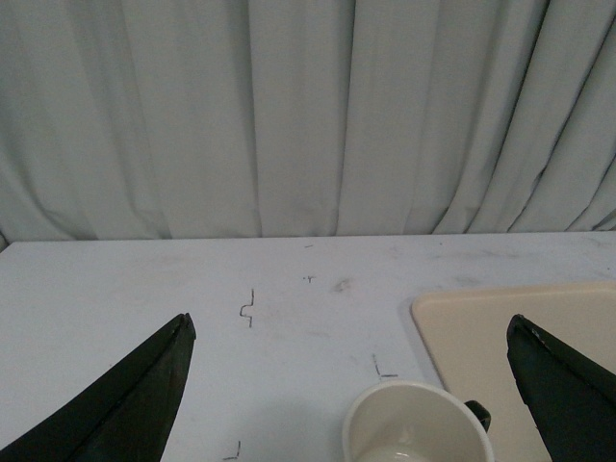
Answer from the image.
### In this picture, how far from the camera is the mug at pixel x=415, y=423? Answer in a sentence.
The range from the camera to the mug at pixel x=415, y=423 is 11.8 inches.

### What's the distance to the spot at pixel x=399, y=235 from the camera position? Answer in a sentence.
Relative to the camera, the spot at pixel x=399, y=235 sits at a depth of 25.0 inches.

### Find the distance between the spot at pixel x=460, y=179 and the camera. Answer in a sentence.
The spot at pixel x=460, y=179 has a depth from the camera of 22.4 inches.

